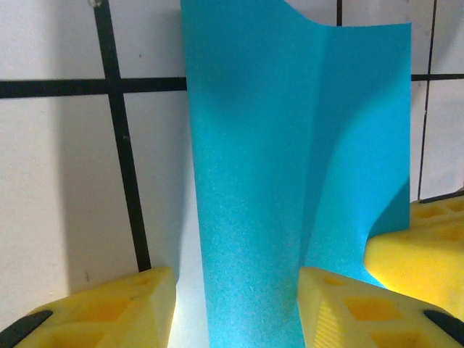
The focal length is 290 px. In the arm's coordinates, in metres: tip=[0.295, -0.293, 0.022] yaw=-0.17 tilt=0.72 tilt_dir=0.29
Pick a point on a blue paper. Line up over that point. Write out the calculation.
Blue paper: pixel (300, 101)
Going straight down, the gripper lands at: (228, 275)
Error right in the picture ≈ 0.030 m
Error up in the picture ≈ 0.058 m
Picture right, in the arm's axes = (cos(yaw), sin(yaw)) = (cos(-0.17), sin(-0.17)) = (0.986, -0.169)
Picture up, in the arm's axes = (-sin(yaw), cos(yaw)) = (0.169, 0.986)
Move = error right · picture right + error up · picture up = 0.030 · (0.986, -0.169) + 0.058 · (0.169, 0.986) = (0.039, 0.052) m
New position = tip + move = (0.295, -0.293) + (0.039, 0.052) = (0.334, -0.241) m
Distance to move = √(0.039² + 0.052²) = 0.065 m
Lined up before the move (within 0.02 m)? 0.065 ≥ 0.02, so no
